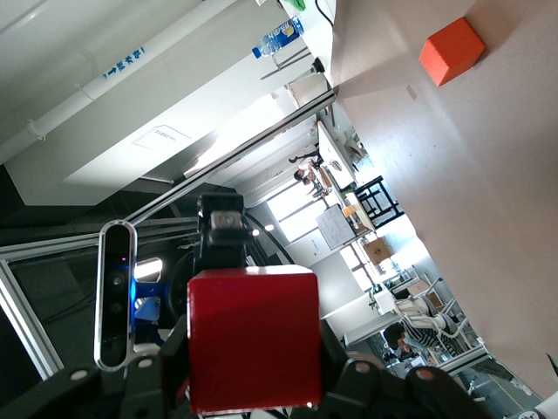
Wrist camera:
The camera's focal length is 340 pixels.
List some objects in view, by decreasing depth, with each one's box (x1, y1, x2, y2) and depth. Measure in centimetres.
- white pipe: [0, 0, 237, 164], 227.2 cm
- plastic water bottle: [252, 17, 303, 58], 125.8 cm

